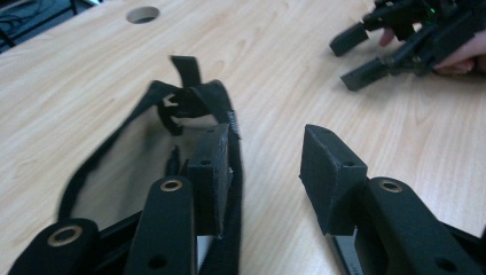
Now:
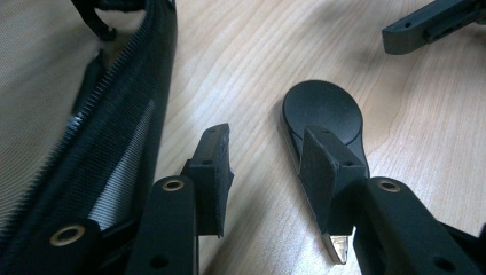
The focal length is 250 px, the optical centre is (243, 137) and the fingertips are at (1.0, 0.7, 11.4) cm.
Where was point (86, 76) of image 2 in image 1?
[167, 169]
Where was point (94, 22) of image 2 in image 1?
[169, 123]
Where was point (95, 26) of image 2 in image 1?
[169, 125]
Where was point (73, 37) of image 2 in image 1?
[154, 137]
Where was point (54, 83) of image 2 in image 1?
[143, 173]
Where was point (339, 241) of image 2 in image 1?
out of view
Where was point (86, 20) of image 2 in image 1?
[164, 121]
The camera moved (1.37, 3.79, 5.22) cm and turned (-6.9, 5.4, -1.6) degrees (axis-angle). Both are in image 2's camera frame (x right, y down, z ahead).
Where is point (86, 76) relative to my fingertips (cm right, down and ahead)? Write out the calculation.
In image 1: (167, 169)
Lens distortion: small
Without the rotation = (167, 169) rotated by (6.9, -5.4, 1.6) degrees = (141, 137)
Parallax in y = 137 - 76 = 61 px
Pixels from centre = 137 - 137 = 0 px
Depth = (focal length * move down - pixels from centre * move ahead) / parallax = (250 * 3.79 - 0 * 5.22) / 61 = (947.5 - 0) / 61 = 947.5 / 61 = 15.5 cm
Right of the camera = (x - centre x) * depth / focal length = (86 - 243) * 15.5 / 250 = -9.7 cm
Down from the camera = (y - centre y) * depth / focal length = (76 - 137) * 15.5 / 250 = -3.8 cm
From the fingertips = (right, down, depth) - fingertips = (-9.7, -3.8, 15.5) - (1.0, 0.7, 11.4) = (-10.7, -4.5, 4.1) cm
Between the fingers? no
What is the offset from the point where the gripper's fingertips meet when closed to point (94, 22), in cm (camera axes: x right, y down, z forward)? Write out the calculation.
In image 1: (169, 123)
Lens distortion: small
Without the rotation = (169, 123) rotated by (6.9, -5.4, 1.6) degrees = (142, 89)
Parallax in y = 89 - 22 = 67 px
Pixels from centre = 89 - 137 = -48 px
Depth = (focal length * move down - pixels from centre * move ahead) / parallax = (250 * 3.79 - (-48) * 5.22) / 67 = (947.5 - (-250.56)) / 67 = 1198.06 / 67 = 17.9 cm
Right of the camera: about -10.8 cm
Down from the camera: about -8.4 cm
From the fingertips = (right, down, depth) - fingertips = (-10.8, -8.4, 17.9) - (1.0, 0.7, 11.4) = (-11.8, -9.1, 6.5) cm
Between the fingers? no
